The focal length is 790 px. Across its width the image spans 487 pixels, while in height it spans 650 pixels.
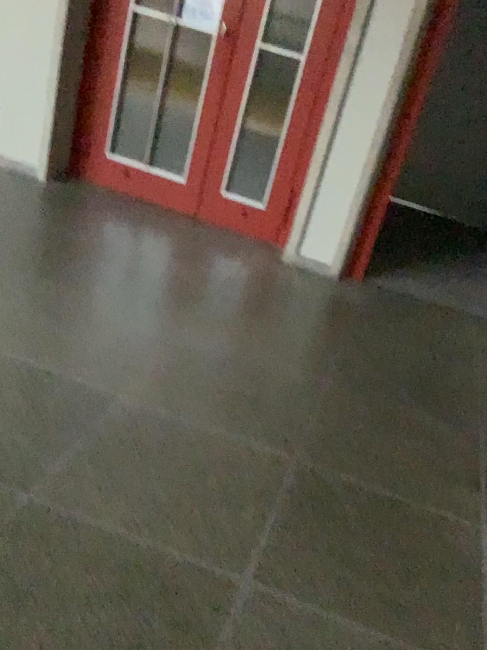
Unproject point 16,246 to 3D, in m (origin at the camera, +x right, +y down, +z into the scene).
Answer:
(-1.12, -0.39, 3.90)

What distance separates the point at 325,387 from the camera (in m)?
3.35

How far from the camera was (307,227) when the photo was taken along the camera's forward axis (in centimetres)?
468

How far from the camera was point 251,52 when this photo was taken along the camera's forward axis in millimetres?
4580

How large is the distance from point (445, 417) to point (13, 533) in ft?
6.43

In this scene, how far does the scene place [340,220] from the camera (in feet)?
14.7

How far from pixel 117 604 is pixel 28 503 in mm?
438

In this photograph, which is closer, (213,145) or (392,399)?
(392,399)

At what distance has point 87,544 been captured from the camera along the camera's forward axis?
2.14 meters

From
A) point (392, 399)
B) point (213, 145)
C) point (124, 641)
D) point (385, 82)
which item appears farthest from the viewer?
point (213, 145)

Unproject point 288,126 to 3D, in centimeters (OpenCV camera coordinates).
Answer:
(26, -115, 465)

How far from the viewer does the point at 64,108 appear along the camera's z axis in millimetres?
4744

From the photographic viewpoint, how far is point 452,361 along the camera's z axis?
3.96 m

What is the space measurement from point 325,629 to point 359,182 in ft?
9.42

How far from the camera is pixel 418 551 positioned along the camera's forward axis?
8.13 ft

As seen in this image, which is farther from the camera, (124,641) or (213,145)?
(213,145)

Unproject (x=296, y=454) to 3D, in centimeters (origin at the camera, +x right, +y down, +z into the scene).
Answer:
(19, 46, 280)

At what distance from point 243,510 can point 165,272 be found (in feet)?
6.21

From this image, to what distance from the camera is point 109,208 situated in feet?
15.7

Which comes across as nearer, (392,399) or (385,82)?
(392,399)

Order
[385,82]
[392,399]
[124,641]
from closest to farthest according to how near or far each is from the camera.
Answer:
1. [124,641]
2. [392,399]
3. [385,82]

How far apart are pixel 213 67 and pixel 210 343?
1966 mm

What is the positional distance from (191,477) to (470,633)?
3.12 ft
